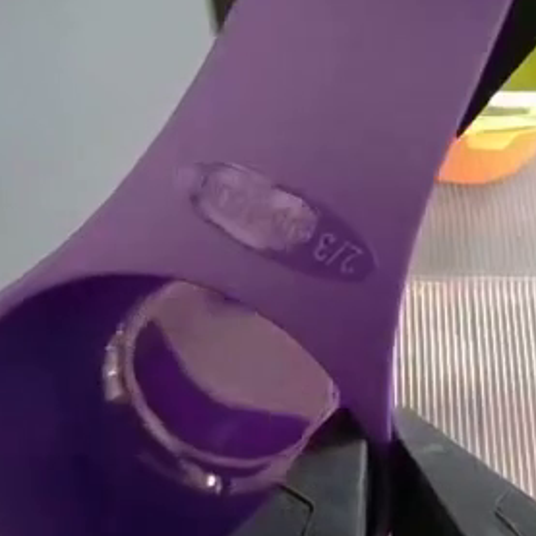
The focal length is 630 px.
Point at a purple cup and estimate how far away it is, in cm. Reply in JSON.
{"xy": [120, 447], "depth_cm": 12.4}
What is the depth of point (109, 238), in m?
0.09
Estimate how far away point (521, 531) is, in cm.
6.5
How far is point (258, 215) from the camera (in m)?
0.09
